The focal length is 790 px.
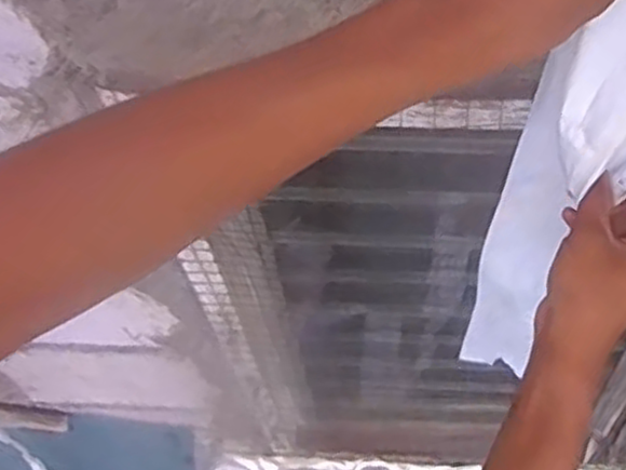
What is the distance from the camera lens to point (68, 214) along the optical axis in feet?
0.974

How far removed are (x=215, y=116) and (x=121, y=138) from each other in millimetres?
36

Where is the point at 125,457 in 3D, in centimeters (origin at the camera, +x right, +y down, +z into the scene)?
(-30.2, 36.2, 136.7)

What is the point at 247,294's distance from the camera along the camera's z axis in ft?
2.996

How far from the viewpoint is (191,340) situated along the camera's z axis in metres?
1.042

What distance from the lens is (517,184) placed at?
598 mm

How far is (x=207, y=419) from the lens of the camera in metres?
1.263

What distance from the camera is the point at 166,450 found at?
1.368 m

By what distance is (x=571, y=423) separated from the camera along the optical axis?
0.448 m

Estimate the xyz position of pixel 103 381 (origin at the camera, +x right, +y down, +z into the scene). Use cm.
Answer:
(-29.1, 20.3, 116.6)

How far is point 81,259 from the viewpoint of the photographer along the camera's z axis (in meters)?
0.302

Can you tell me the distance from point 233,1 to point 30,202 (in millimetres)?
291

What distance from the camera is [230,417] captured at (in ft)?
4.076

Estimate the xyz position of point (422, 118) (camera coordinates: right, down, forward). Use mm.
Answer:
(84, -89, 590)

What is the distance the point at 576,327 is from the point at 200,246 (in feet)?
1.454

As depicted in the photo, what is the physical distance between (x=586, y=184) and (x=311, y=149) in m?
0.210
